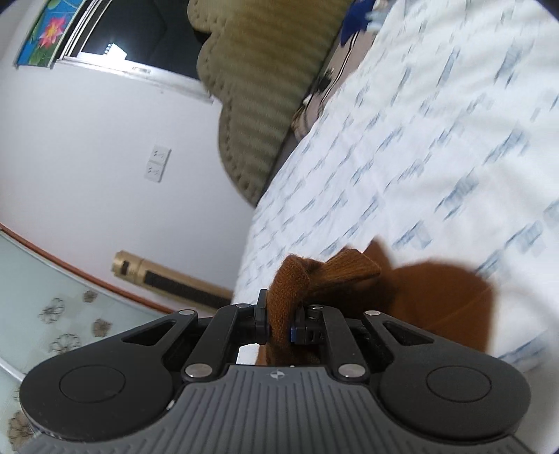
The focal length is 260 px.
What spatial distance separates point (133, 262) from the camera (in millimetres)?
1043

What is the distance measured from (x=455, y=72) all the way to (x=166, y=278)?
1.165m

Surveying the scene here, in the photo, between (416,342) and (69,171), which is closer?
(416,342)

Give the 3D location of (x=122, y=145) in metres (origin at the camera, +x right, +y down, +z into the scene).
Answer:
(-0.762, -0.443, 1.074)

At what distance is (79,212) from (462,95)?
1.569 metres

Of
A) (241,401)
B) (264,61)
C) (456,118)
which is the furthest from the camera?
(264,61)

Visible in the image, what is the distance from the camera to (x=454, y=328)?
128 mm

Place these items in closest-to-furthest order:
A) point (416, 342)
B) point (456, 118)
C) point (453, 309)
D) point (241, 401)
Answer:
point (241, 401) < point (416, 342) < point (453, 309) < point (456, 118)

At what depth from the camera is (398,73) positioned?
0.912ft

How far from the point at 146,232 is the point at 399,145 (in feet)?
4.123

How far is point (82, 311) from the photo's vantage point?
39.17 inches

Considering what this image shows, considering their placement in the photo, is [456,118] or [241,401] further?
[456,118]

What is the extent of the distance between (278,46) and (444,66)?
107.2 cm

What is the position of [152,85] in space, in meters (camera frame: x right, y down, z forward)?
(-0.602, -0.731, 1.011)

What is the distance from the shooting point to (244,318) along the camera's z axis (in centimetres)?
9.9

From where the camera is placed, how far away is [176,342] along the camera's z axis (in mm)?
70

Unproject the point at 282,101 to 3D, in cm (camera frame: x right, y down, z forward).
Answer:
(2.8, -60.6, 107.3)

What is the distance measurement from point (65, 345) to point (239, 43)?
5.083 ft

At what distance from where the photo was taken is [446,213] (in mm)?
173

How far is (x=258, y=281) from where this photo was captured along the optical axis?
0.520 m

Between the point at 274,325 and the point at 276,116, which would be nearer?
the point at 274,325

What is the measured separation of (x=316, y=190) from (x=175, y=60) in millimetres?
1194

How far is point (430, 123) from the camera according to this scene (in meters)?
0.210
